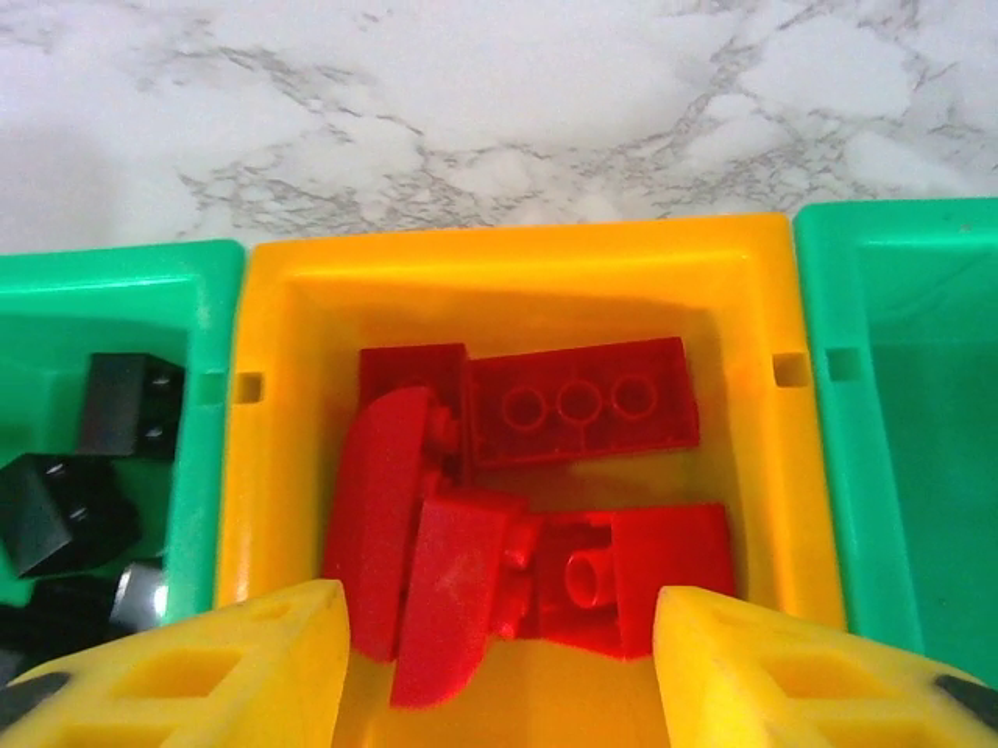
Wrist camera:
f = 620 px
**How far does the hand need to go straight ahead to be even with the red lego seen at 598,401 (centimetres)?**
About 8.9 centimetres along the axis.

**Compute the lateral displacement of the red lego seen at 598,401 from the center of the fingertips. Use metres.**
It comes to 0.027 metres to the right.

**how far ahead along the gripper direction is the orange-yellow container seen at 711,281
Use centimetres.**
It's 6.5 centimetres.

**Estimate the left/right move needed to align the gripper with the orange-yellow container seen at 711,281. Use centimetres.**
Best guess: 4.6 centimetres to the right.

